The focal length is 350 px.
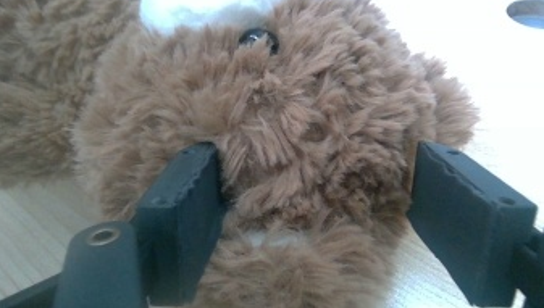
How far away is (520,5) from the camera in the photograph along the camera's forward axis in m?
0.272

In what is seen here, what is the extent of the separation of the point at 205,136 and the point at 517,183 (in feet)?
0.513

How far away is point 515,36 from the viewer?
245 mm

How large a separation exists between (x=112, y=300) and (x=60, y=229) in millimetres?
166

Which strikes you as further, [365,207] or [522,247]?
[365,207]

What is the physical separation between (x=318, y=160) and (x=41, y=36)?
0.538 ft

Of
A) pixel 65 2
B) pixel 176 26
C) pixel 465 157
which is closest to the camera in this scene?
pixel 465 157

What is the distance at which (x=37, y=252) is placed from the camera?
185 millimetres

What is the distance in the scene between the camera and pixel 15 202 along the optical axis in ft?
0.691

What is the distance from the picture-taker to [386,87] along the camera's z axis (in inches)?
4.09

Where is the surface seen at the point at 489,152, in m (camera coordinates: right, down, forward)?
(0.117, -0.001, 0.182)

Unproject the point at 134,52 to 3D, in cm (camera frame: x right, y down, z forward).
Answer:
(-4.8, -3.6, 12.4)

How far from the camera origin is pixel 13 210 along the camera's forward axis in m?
0.207

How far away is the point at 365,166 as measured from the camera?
0.100 meters

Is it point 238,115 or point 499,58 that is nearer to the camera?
point 238,115

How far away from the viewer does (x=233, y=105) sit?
10.0 cm

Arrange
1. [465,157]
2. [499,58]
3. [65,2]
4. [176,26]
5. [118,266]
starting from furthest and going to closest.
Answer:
[499,58], [65,2], [176,26], [465,157], [118,266]

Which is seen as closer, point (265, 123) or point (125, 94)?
point (265, 123)

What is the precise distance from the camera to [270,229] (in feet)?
0.330

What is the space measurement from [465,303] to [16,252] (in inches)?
8.49

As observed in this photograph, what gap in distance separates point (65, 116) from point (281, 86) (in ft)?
0.447

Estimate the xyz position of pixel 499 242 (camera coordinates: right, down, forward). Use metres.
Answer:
(0.046, 0.018, 0.070)
